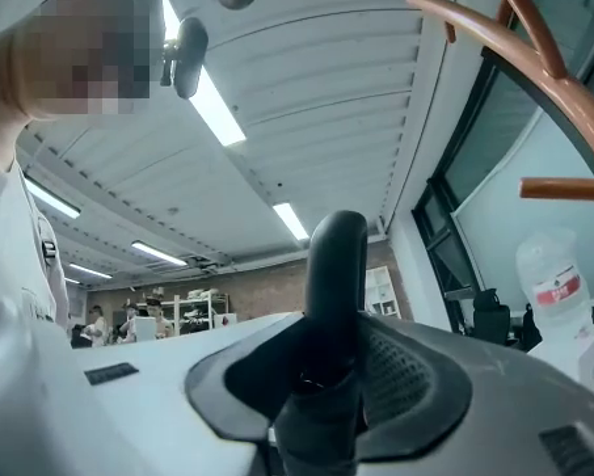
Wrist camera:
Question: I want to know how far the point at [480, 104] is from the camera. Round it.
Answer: About 1.0 metres

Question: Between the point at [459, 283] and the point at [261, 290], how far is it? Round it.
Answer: About 4.0 metres

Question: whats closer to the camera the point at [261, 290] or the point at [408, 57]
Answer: The point at [408, 57]

